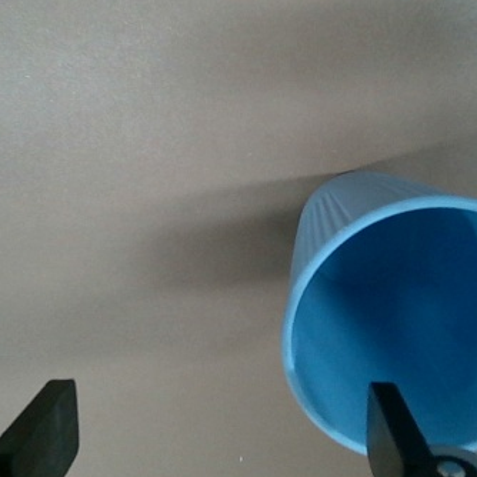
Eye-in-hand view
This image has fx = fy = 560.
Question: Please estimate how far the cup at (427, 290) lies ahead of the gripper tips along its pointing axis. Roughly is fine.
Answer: Close to 7 cm.

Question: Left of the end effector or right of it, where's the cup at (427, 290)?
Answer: Right for the cup at (427, 290).

